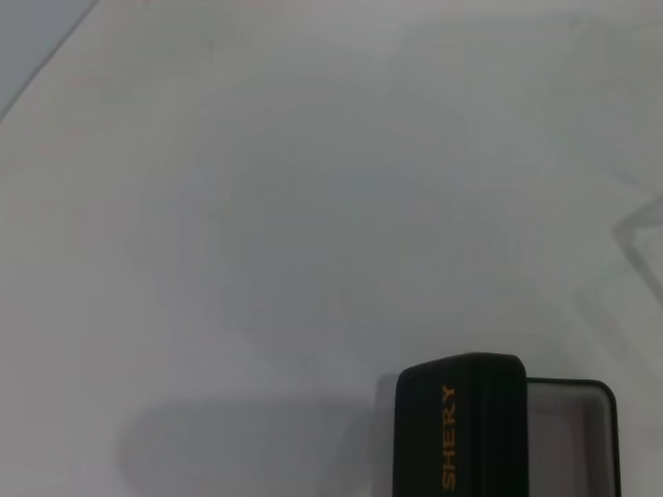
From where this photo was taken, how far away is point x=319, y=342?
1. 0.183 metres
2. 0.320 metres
2. 0.320 metres
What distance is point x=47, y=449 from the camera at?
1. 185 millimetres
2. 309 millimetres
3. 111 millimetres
2. 309 millimetres
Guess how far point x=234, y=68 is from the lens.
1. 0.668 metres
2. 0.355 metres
2. 0.355 metres
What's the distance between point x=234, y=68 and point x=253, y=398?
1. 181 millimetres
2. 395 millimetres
1. 181 millimetres
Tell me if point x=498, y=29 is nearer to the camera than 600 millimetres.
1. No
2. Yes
2. Yes
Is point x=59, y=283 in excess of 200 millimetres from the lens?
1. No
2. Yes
2. Yes
